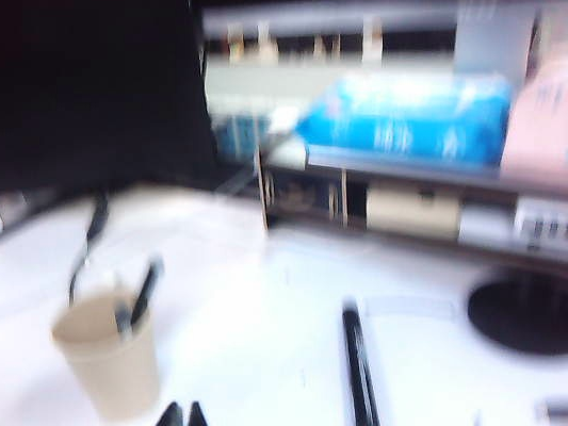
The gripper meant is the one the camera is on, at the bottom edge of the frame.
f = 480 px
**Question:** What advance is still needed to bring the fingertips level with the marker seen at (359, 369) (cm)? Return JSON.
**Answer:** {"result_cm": 20.5}

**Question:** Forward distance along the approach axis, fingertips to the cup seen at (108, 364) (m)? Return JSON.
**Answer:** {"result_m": 0.168}

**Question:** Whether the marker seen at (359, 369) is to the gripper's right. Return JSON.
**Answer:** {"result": true}

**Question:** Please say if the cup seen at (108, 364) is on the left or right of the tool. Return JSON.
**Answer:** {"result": "left"}

